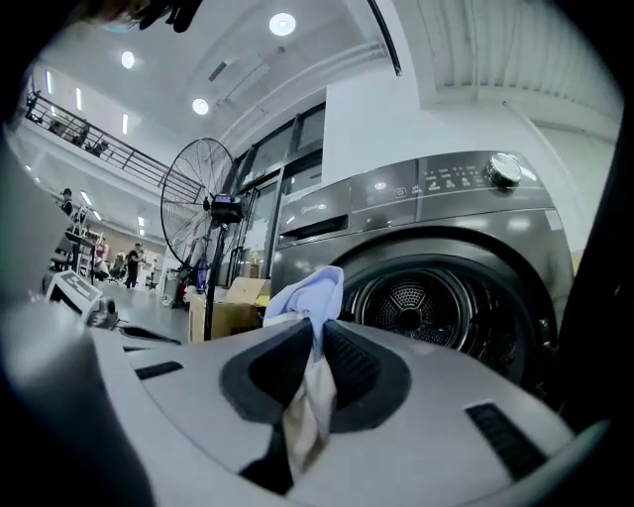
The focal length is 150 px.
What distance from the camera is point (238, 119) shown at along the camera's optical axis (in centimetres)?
343.8

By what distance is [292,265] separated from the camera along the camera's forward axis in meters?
0.31

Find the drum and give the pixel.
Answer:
(421, 307)

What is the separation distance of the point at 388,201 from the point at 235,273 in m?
2.65

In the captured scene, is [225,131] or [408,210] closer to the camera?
[408,210]

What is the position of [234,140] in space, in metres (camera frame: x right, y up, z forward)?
(-2.761, 3.485, 3.867)

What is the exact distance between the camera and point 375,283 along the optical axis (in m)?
0.67

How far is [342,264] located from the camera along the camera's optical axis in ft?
0.85

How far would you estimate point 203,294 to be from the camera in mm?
1270

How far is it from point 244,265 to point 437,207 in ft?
8.41

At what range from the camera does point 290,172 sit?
247.1cm

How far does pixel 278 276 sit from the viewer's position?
330 mm

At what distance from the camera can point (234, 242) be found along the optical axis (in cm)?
257.8

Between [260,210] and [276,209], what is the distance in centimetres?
52.4

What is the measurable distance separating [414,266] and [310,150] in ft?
8.20

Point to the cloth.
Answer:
(317, 309)

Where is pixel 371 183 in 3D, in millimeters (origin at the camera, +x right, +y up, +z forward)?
(99, 119, 260)

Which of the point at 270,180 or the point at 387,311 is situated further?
the point at 270,180
